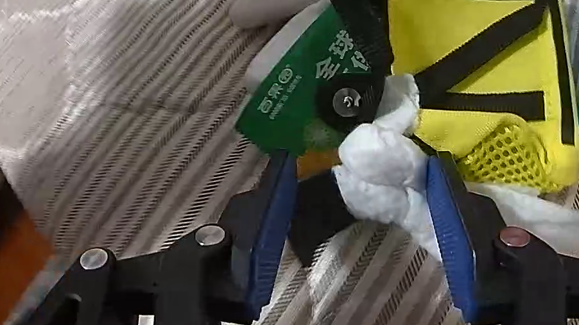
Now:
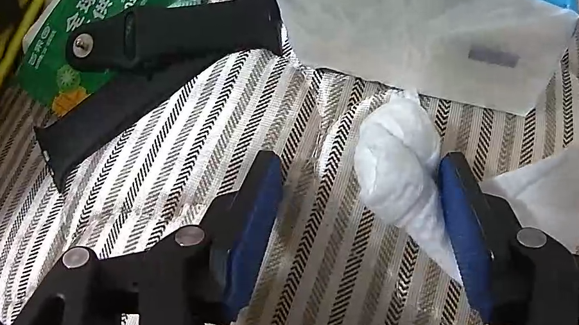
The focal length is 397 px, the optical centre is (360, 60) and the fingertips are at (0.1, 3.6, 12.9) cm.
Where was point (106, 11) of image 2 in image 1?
[366, 60]
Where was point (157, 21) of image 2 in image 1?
[433, 87]
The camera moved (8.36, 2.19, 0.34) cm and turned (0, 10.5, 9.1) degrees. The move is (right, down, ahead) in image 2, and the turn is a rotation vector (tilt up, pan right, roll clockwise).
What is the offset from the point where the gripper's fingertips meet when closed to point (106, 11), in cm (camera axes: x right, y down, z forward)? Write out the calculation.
Match in image 1: (366, 60)
Lens distortion: too large to triangulate
Depth by eye ≈ 14.3 cm
Right of the camera ≈ -10.8 cm
Down from the camera ≈ -2.1 cm
From the fingertips = (right, down, depth) - fingertips = (-10.8, -2.1, 14.3) - (0.1, 3.6, 12.9) = (-10.9, -5.7, 1.4) cm
If I closed now, would that point be between the fingertips? no
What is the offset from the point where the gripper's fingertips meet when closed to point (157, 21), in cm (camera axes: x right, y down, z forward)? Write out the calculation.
Match in image 1: (433, 87)
Lens distortion: too large to triangulate
Depth by eye ≈ 14.2 cm
Right of the camera ≈ -8.0 cm
Down from the camera ≈ -1.5 cm
From the fingertips = (right, down, depth) - fingertips = (-8.0, -1.5, 14.2) - (0.1, 3.6, 12.9) = (-8.1, -5.1, 1.3) cm
If I closed now, would that point be between the fingertips? no
